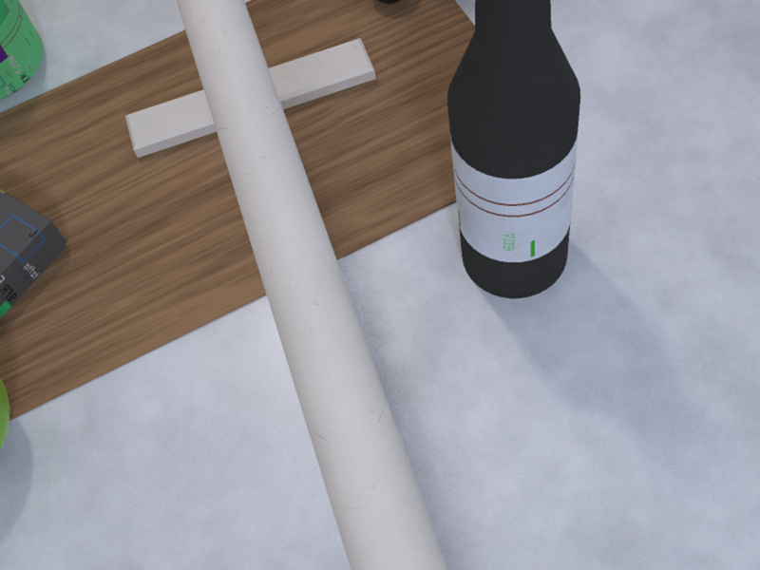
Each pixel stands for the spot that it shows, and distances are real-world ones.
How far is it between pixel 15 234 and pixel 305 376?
1.233 ft

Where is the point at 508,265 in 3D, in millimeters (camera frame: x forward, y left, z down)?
(527, -68, -10)

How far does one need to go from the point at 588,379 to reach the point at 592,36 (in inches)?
9.48

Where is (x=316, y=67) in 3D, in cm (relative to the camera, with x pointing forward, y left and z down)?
(64.0, 4.0, -13.9)

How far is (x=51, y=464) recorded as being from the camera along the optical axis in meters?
0.54

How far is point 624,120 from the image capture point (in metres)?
0.61

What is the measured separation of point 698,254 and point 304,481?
0.25 metres

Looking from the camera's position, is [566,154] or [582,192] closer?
[566,154]

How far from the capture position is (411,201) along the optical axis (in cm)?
59.5

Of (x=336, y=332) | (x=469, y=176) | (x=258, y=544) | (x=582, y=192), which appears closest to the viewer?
(x=336, y=332)

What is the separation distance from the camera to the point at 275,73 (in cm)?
64.2

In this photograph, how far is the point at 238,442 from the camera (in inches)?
21.08

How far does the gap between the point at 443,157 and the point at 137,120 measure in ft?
0.65

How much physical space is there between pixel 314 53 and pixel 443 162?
0.12 metres

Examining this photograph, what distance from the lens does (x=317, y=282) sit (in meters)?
0.28

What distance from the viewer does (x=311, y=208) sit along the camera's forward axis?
295mm

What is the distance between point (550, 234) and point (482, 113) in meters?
0.10

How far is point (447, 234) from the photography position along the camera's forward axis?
584 millimetres

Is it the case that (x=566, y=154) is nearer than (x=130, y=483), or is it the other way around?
(x=566, y=154)

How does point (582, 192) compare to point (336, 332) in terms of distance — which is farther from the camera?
point (582, 192)

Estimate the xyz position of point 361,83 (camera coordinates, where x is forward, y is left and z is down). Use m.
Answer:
(0.642, 0.012, -0.130)

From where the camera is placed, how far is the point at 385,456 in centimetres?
25.1

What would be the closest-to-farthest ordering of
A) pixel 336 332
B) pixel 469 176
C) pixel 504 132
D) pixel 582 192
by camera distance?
1. pixel 336 332
2. pixel 504 132
3. pixel 469 176
4. pixel 582 192
